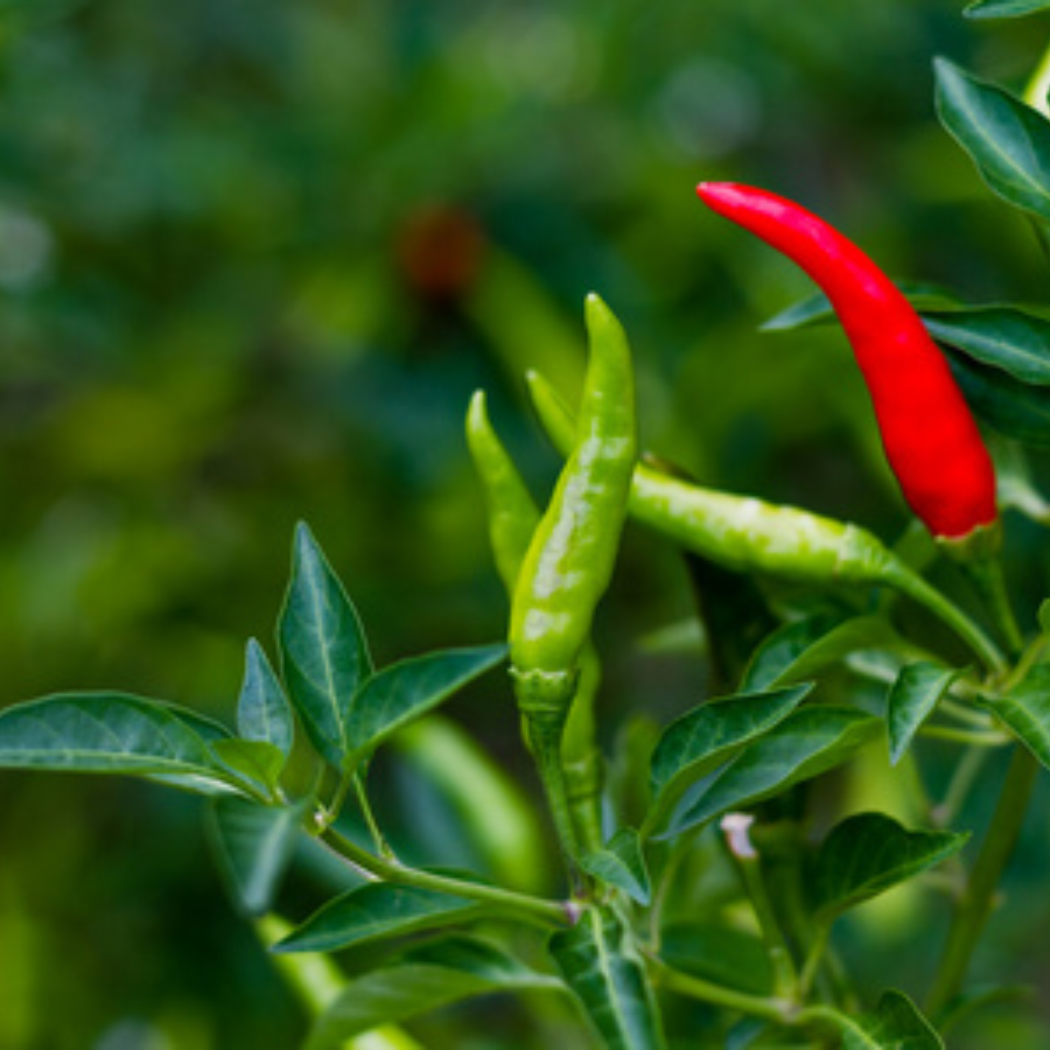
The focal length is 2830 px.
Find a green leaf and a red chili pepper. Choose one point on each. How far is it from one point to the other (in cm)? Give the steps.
Green leaf: at (85, 740), depth ≈ 31.6 cm
Red chili pepper: at (883, 362), depth ≈ 34.0 cm
Gap across the image ≈ 10.1 cm
Depth gap = 34.0 - 31.6 = 2.4 cm
Straight-line distance = sqrt(gap across the image^2 + depth gap^2) = sqrt(10.1^2 + 2.4^2) = 10.4 cm
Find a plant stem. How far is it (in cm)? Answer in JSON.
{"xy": [449, 883], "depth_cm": 32.5}
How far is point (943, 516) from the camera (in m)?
0.350
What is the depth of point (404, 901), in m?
0.326
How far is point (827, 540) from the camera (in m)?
0.343
